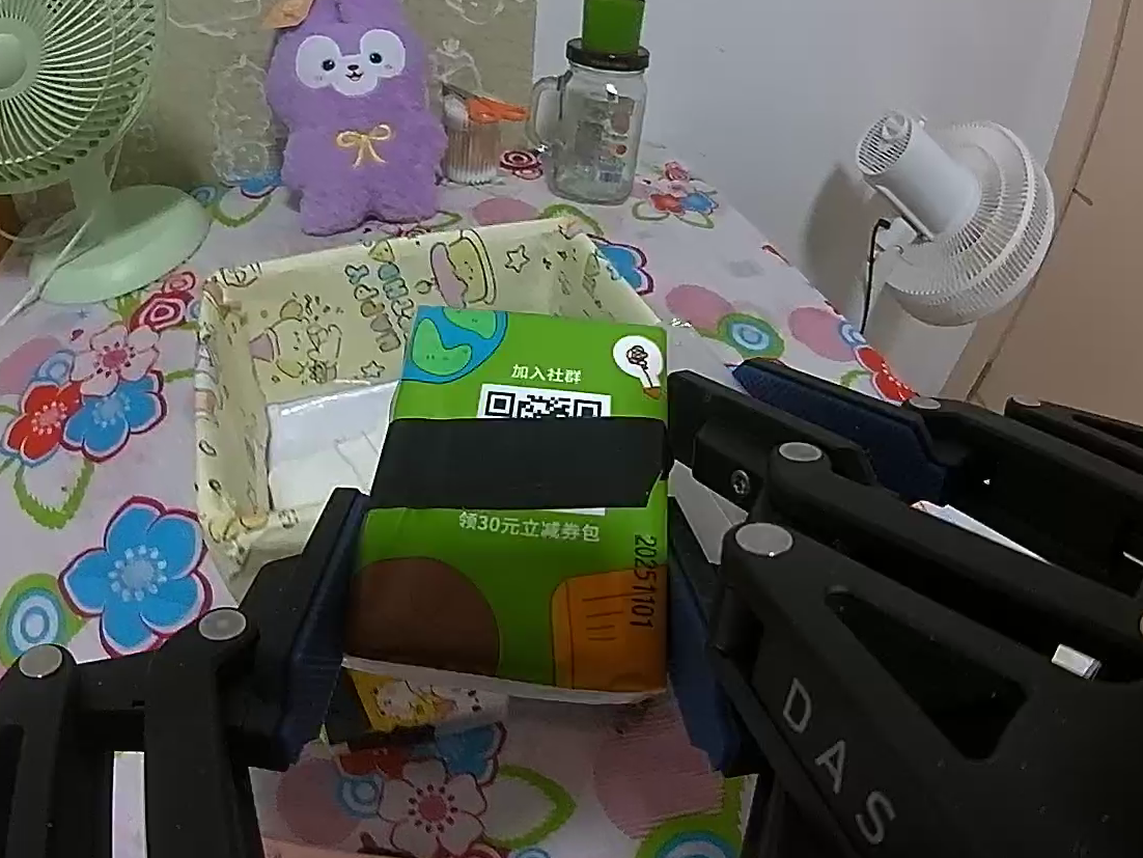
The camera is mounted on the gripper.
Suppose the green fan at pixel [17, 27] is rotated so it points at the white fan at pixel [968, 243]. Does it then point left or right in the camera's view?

Right

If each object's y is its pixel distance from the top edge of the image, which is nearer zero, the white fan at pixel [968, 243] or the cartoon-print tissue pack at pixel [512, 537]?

The white fan

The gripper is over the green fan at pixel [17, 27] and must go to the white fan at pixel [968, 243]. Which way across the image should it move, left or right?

Right

